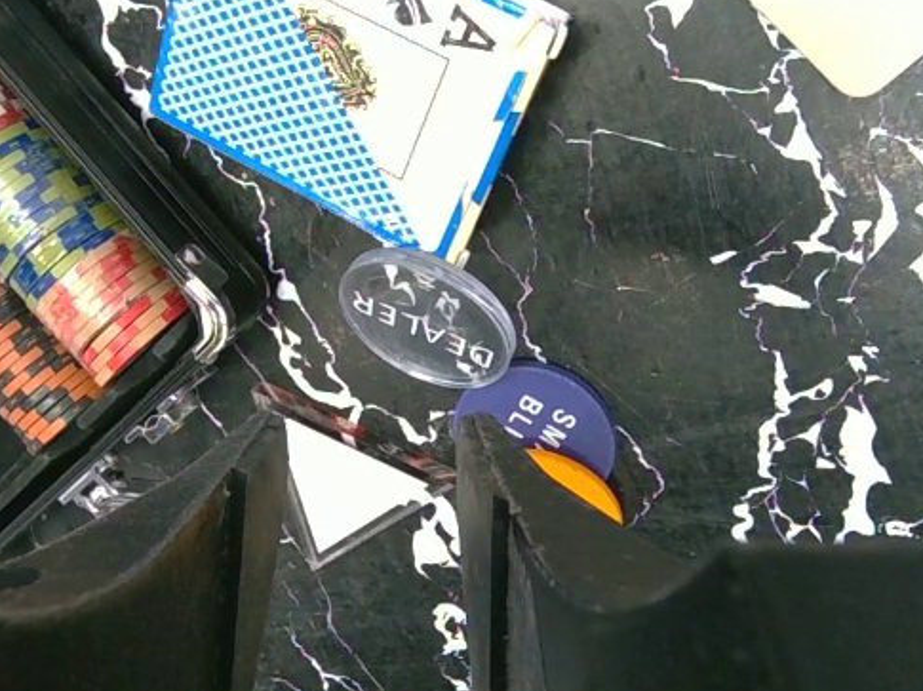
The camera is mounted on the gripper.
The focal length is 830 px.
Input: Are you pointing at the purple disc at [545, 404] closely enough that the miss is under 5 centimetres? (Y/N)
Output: N
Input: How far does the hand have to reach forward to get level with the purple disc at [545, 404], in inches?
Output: 2.0 inches
